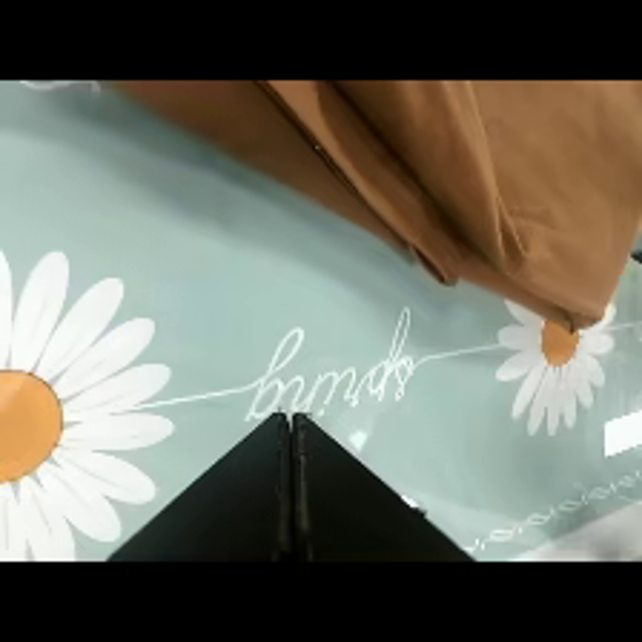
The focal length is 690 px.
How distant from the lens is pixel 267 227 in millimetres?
279

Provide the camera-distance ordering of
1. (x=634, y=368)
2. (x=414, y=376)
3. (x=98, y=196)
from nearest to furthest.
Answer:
1. (x=98, y=196)
2. (x=414, y=376)
3. (x=634, y=368)

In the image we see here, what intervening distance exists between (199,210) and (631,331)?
0.334 meters

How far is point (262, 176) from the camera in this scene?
0.901ft

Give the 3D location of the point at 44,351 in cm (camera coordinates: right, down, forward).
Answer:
(-8.5, 0.6, 23.0)

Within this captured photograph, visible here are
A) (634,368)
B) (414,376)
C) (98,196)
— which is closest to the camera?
(98,196)

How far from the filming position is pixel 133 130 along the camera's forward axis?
0.241m

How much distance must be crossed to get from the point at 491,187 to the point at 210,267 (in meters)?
0.126

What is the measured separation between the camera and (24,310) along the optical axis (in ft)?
0.738

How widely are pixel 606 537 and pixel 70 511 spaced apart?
37.9 centimetres

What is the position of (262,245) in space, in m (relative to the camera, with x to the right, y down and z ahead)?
(-0.015, -0.035, 0.278)

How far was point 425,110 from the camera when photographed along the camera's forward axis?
0.899 feet

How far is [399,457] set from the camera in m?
0.340

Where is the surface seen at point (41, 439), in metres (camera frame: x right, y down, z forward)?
(-0.087, 0.037, 0.233)

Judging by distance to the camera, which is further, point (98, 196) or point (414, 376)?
point (414, 376)

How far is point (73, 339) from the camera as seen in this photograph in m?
0.236

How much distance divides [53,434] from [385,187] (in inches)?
6.84

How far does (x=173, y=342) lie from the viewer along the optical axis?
0.849 ft

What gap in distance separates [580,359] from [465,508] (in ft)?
0.415

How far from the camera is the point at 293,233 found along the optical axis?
28.7cm

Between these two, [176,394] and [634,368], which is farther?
[634,368]

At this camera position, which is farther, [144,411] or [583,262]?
[583,262]

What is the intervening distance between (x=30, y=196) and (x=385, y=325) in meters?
0.168
